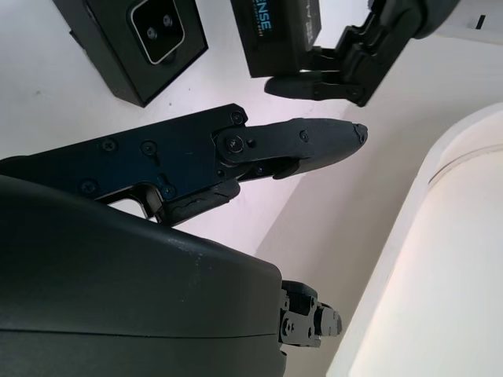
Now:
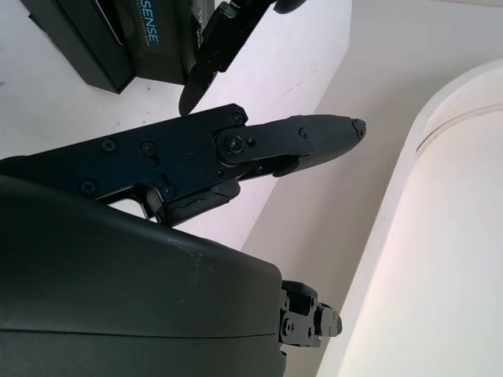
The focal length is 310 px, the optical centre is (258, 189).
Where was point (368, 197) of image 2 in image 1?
[377, 225]
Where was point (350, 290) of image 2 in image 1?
[354, 319]
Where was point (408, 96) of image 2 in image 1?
[423, 128]
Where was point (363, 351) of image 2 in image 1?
out of view
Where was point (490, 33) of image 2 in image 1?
out of view
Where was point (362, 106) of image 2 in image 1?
[376, 135]
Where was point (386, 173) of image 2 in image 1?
[397, 202]
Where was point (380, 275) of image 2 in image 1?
[385, 306]
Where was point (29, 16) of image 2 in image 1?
[70, 33]
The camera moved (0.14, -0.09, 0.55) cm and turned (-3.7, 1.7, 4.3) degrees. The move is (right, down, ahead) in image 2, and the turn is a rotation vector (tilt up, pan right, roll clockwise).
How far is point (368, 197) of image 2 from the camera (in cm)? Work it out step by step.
Same point in image 1: (377, 225)
Lens distortion: small
With the camera's turn undone = (377, 225) rotated by (3.7, -1.7, -4.3) degrees = (368, 196)
Disparity in y = 196 − 197 = -1 px, too small to triangulate
Depth ≈ 93.1 cm
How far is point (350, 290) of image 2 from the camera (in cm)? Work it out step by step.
Same point in image 1: (354, 319)
Lens distortion: small
With the camera's turn undone = (354, 319) rotated by (3.7, -1.7, -4.3) degrees = (350, 288)
Disparity in y = 288 − 290 = -2 px, too small to triangulate
Depth ≈ 63.0 cm
